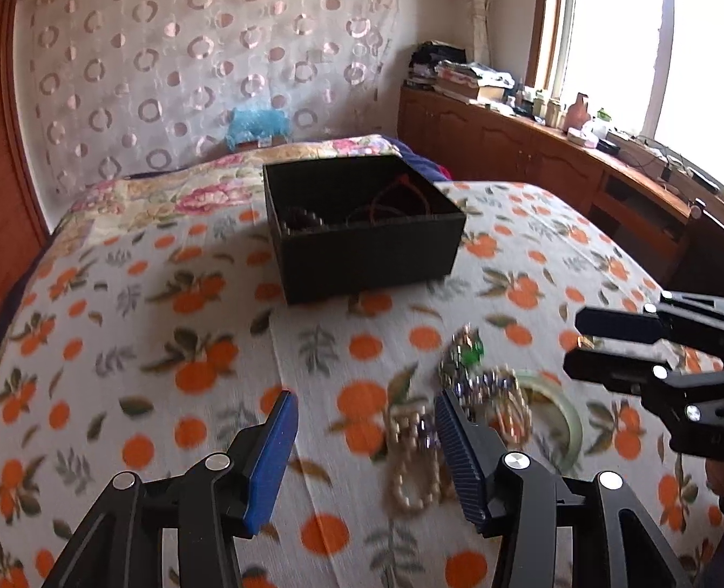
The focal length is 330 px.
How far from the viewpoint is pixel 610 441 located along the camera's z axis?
5.88 inches

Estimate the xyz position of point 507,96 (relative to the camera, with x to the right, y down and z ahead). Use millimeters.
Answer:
(807, -1131, 1507)

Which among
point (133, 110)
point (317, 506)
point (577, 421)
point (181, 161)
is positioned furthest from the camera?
point (181, 161)

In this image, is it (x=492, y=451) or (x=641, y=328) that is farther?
(x=641, y=328)

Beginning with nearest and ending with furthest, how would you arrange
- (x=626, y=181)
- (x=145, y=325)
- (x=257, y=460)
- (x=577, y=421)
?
(x=257, y=460), (x=577, y=421), (x=145, y=325), (x=626, y=181)

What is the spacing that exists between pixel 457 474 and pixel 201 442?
5.04 inches

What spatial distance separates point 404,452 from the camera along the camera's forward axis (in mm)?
149

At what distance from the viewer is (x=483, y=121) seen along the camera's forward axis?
1.454 m

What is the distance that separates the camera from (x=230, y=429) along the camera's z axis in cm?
15.1

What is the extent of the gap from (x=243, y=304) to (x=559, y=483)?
0.207 meters

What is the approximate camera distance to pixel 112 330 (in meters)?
0.191

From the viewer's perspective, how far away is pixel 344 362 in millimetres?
188

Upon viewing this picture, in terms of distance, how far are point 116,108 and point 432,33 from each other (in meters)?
2.034

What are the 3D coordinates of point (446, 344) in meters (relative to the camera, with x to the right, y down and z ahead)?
(0.053, 0.031, 0.203)

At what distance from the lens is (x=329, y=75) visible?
1723mm

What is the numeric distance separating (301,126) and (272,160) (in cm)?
85.2

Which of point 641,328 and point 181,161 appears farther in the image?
point 181,161

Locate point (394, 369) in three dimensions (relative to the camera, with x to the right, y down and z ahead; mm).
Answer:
(19, 43, 188)

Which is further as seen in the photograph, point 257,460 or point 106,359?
point 106,359

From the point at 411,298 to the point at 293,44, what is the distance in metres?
2.018

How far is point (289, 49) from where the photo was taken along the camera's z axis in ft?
5.047

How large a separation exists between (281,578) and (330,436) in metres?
0.076

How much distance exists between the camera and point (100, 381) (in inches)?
6.27
